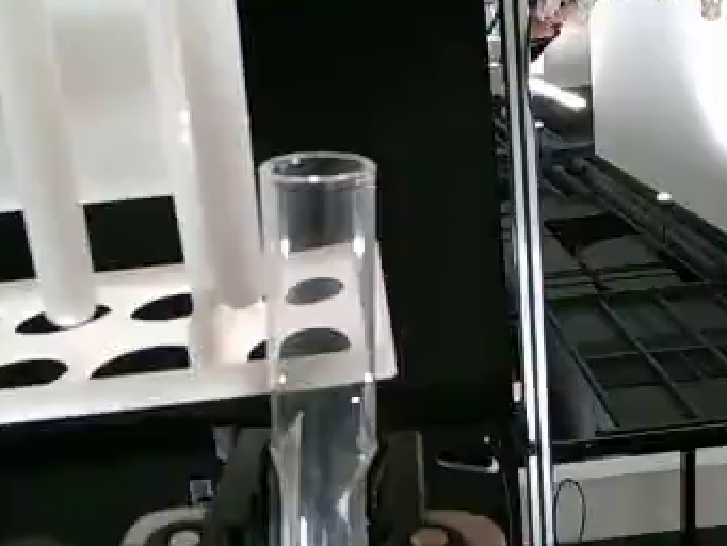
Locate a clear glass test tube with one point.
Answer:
(318,363)

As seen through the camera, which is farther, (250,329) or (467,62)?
(467,62)

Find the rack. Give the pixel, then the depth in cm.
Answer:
[9,109], 12.0 cm

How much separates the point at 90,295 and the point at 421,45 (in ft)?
4.229

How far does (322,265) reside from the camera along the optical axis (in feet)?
0.425

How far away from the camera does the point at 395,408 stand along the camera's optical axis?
1.548 m

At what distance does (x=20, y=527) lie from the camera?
1.603 meters

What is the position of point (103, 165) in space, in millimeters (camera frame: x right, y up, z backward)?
(-54, 23, -172)

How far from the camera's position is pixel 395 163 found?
141.3 centimetres

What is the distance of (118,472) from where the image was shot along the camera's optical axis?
1.575 m

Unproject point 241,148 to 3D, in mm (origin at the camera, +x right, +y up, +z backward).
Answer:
(-18, 19, -126)

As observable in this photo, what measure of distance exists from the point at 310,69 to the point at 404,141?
20.0 centimetres

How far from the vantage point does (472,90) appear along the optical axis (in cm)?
137.8

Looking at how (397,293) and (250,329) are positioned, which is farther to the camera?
(397,293)

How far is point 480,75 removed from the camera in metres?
1.371

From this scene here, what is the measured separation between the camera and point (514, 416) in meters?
1.540

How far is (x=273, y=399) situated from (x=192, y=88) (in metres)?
0.053
